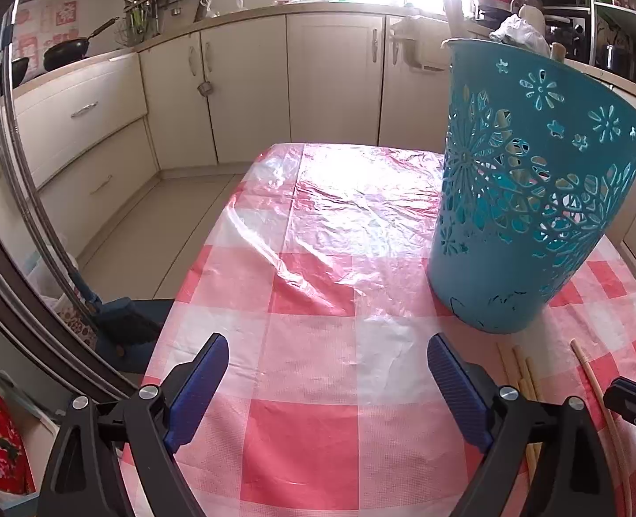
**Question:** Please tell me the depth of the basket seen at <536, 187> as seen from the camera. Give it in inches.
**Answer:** 3.2 inches

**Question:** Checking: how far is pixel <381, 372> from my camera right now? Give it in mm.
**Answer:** 135 millimetres

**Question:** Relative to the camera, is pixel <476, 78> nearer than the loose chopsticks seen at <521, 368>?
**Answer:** yes

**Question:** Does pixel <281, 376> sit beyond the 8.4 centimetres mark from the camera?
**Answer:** yes

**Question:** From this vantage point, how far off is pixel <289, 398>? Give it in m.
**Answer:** 0.125 metres

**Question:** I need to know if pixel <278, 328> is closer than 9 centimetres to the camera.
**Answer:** no

